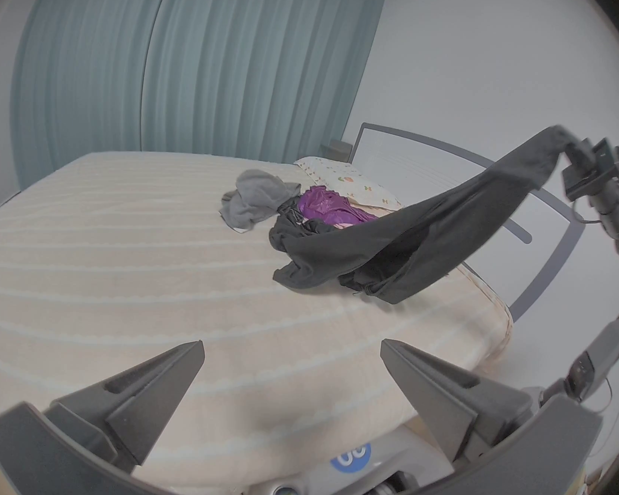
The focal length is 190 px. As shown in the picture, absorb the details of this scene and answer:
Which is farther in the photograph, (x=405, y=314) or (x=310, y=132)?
(x=310, y=132)

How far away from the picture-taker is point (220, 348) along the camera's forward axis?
237mm

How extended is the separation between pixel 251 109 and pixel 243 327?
62.41 inches

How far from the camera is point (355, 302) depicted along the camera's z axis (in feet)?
1.297

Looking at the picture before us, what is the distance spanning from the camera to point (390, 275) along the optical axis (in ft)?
1.093

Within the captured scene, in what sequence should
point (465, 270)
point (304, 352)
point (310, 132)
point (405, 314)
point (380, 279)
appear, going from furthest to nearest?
point (310, 132) > point (465, 270) > point (405, 314) > point (380, 279) > point (304, 352)

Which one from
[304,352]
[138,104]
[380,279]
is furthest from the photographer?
[138,104]

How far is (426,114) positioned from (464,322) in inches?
41.98

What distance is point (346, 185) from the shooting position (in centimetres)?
91.4

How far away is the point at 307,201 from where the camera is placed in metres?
0.614

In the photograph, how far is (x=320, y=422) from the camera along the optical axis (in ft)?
0.635

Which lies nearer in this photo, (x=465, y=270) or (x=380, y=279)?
(x=380, y=279)

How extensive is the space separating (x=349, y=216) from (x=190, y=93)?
148.2cm

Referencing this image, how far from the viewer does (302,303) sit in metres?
0.355

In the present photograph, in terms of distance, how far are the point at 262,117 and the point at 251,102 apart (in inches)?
5.67

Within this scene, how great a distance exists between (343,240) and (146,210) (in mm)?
537

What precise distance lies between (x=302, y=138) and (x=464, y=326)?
173.9cm

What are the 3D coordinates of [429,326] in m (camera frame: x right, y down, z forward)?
(0.279, 0.180, 0.388)

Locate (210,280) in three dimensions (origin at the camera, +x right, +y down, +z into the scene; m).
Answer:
(-0.183, 0.062, 0.327)

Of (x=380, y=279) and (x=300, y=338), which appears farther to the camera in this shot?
(x=380, y=279)

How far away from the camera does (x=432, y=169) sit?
862 millimetres

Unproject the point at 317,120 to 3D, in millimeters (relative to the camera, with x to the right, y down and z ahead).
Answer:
(90, -1125, 1531)

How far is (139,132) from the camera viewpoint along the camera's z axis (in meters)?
1.017
